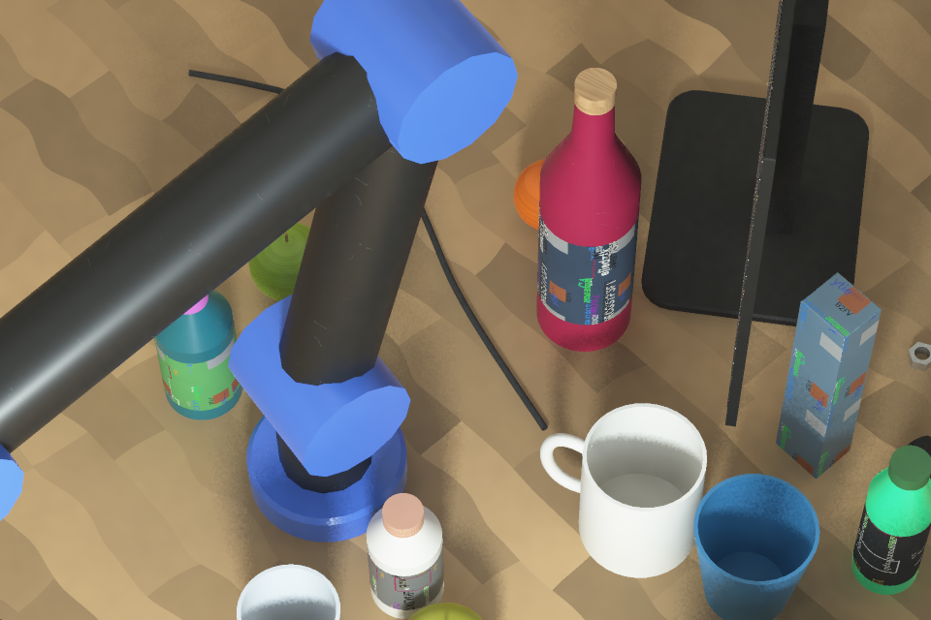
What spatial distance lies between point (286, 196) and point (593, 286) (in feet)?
1.389

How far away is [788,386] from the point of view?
2036 mm

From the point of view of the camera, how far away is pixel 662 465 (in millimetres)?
2076

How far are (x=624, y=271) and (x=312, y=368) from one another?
0.951 feet

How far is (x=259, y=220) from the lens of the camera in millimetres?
1719

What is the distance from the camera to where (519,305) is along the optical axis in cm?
218.5

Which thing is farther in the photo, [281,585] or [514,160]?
[514,160]

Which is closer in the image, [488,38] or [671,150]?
[488,38]

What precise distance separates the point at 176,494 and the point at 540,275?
0.330 metres

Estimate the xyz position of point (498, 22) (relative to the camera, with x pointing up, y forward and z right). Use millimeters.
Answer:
(249, 2342, 29)

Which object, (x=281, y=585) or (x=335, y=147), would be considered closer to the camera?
(x=335, y=147)

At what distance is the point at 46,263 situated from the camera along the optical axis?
2.211 m

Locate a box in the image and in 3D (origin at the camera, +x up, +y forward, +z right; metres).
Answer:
[827, 374], at (-0.047, 1.976, 0.265)

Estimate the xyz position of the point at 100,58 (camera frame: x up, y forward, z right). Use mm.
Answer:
(216, 2325, -314)

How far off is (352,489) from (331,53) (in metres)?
0.437

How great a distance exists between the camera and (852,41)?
232.8 cm

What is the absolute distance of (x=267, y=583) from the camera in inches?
76.56

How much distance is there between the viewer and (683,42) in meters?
2.329
